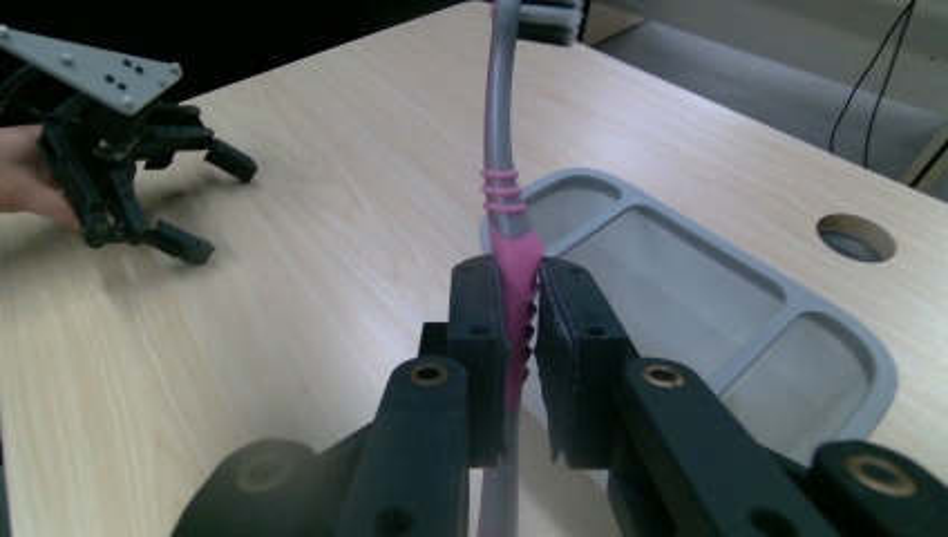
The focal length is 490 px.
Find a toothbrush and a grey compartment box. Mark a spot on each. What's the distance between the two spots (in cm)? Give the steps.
Toothbrush: pixel (555, 30), depth ≈ 9.4 cm
Grey compartment box: pixel (716, 314), depth ≈ 21.5 cm
Offset across the image ≈ 11.4 cm
Depth offset = 21.5 − 9.4 = 12.1 cm
Distance = √(offset across the image² + depth offset²) = √(11.4² + 12.1²) = 16.6 cm
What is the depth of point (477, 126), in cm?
46.8
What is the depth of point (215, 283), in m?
0.353
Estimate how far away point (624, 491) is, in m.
0.073
